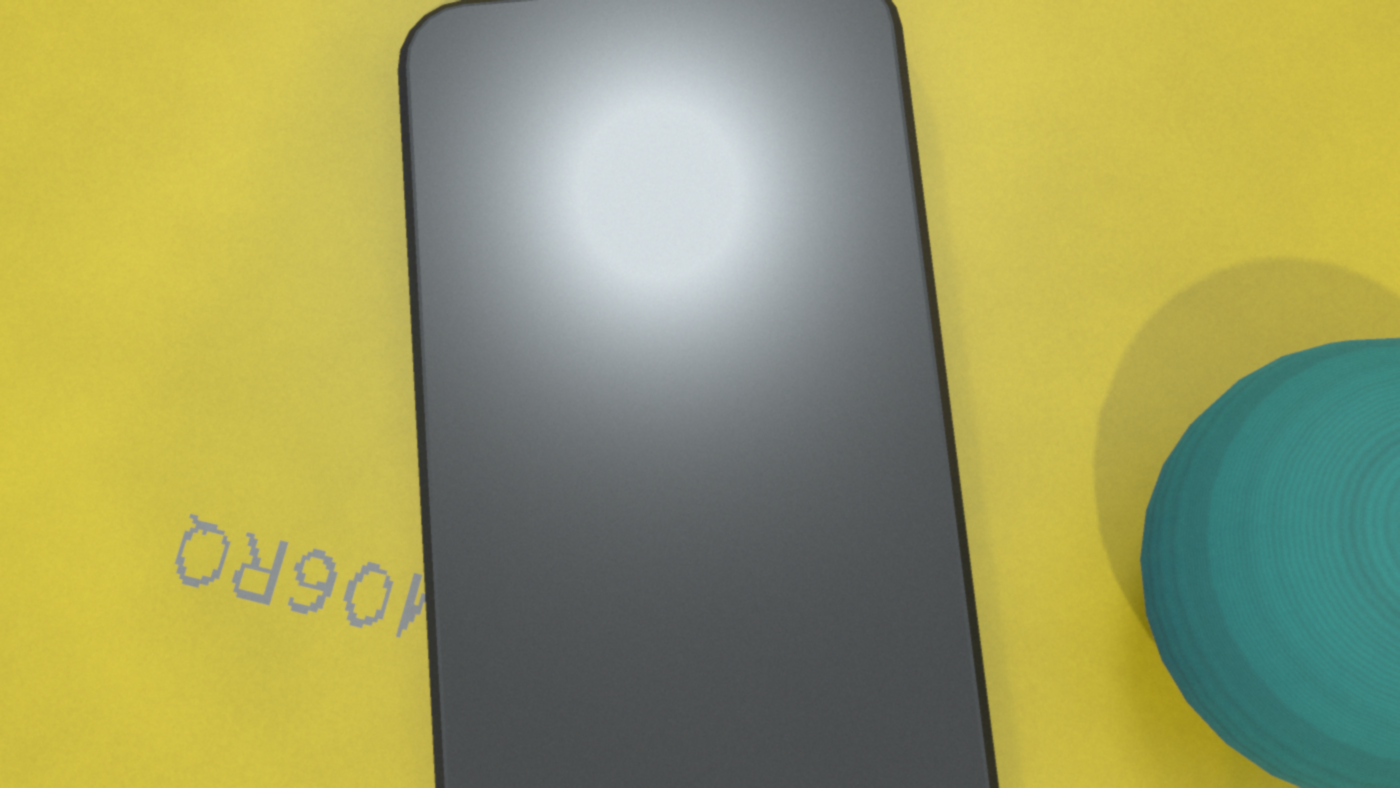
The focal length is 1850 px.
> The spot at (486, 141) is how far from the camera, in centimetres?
That's 26.4cm.
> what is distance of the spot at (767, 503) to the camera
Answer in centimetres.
Maybe 25.1cm.
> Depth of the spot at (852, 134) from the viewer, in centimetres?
That's 26.4cm.
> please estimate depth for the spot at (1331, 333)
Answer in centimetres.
Its depth is about 26.4cm.
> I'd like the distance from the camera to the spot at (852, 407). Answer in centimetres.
Looks like 25.4cm.
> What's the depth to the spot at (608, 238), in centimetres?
The camera is 26.0cm from the spot at (608, 238).
